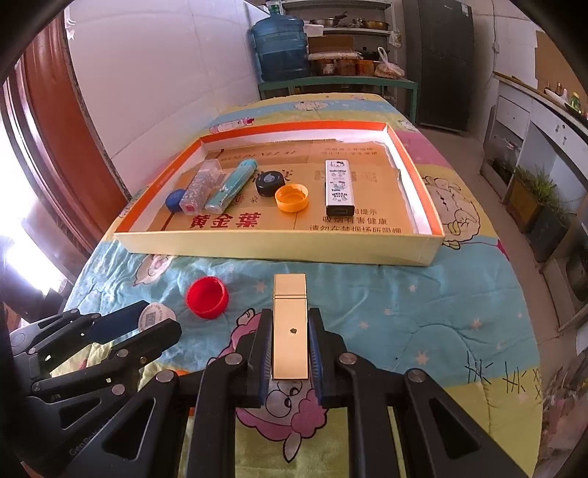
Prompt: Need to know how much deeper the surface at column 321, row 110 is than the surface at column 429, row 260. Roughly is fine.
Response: Just about 29 cm.

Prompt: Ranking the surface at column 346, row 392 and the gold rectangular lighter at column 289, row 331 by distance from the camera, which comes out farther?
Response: Farther: the gold rectangular lighter at column 289, row 331

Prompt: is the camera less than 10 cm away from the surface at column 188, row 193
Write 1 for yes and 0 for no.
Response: 0

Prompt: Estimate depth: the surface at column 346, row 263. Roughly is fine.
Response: Its depth is about 16 cm.

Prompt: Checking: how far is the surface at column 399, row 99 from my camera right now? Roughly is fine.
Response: Depth: 166 cm.

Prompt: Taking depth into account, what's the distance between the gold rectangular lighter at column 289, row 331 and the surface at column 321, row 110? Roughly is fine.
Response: 49 cm or so.

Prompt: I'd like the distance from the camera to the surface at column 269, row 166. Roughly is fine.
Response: Approximately 25 cm.

